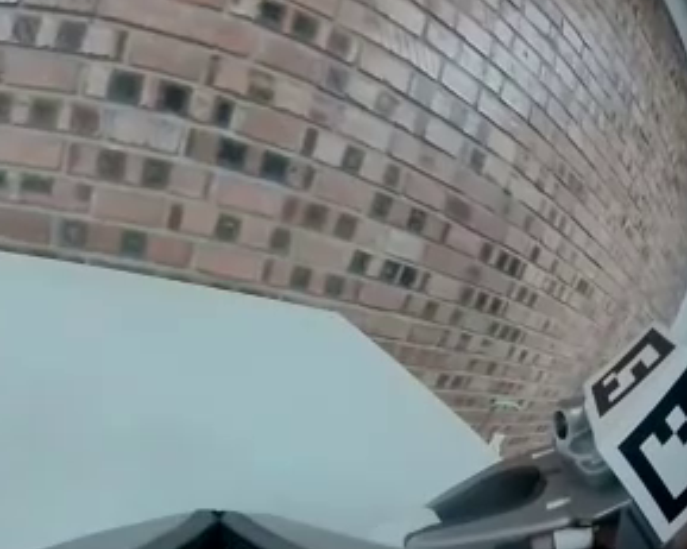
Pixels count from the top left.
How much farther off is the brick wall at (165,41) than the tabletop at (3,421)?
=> 12.4 inches.
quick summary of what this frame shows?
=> A wrist or gripper camera view of a pale, smooth surface in front of a brick wall, with dark gripper parts and black-and-white markers at the edges.
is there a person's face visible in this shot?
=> No, no face visible.
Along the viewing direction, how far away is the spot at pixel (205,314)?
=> About 18.5 inches.
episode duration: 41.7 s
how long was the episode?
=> The episode lasted 41.7 s.
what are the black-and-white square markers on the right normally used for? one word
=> Tracking
